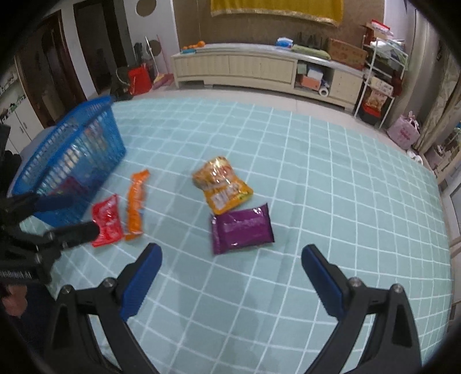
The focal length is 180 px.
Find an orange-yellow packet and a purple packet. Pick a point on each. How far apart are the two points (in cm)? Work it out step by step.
Orange-yellow packet: pixel (224, 191), depth ≈ 23.5 cm
Purple packet: pixel (239, 229), depth ≈ 20.2 cm
Gap across the image ≈ 4.8 cm
Depth gap = 23.5 - 20.2 = 3.3 cm
Distance = √(gap across the image² + depth gap²) = √(4.8² + 3.3²) = 5.8 cm
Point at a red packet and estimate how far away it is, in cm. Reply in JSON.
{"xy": [106, 217], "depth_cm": 21.9}
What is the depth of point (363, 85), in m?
0.890
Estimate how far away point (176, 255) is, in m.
0.196
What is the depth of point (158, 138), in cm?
32.2
